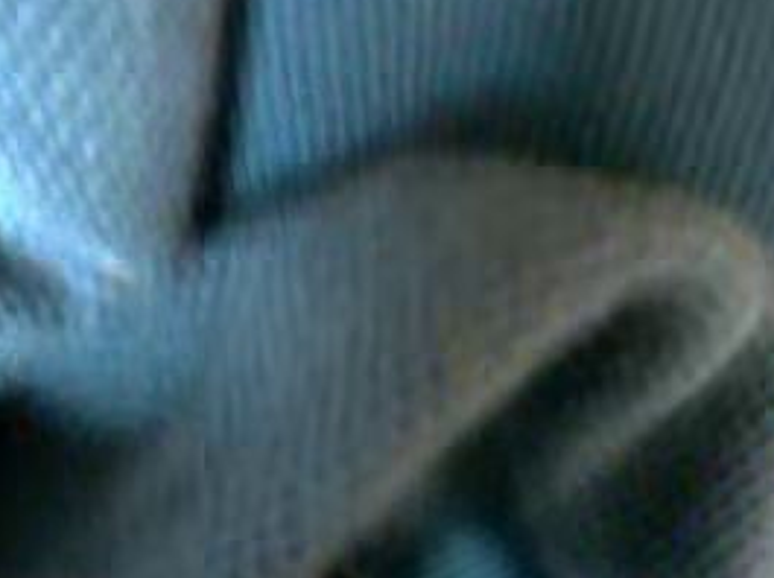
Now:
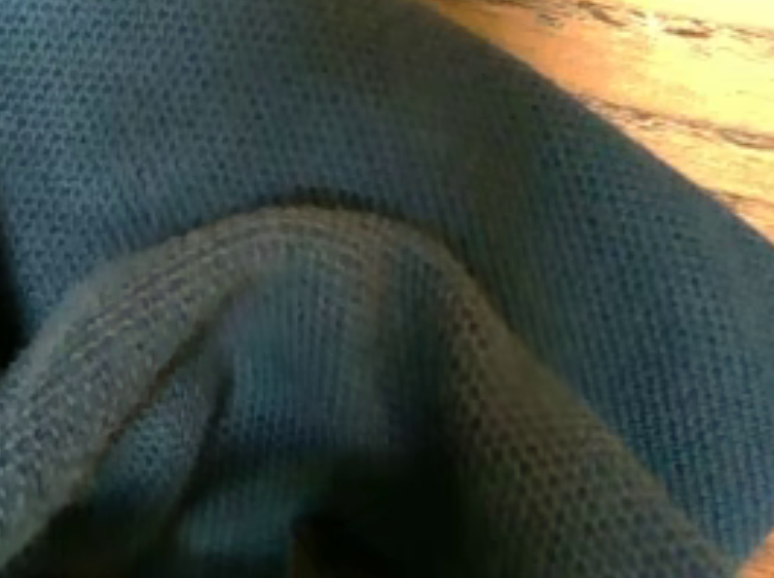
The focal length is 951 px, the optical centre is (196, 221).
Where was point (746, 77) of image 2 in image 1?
out of view
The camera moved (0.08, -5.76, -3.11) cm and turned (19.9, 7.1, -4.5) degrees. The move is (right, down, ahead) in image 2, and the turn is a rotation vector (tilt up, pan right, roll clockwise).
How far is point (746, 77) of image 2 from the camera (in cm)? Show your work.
Same point in image 1: out of view, so can't triangulate
Estimated depth: about 8.8 cm
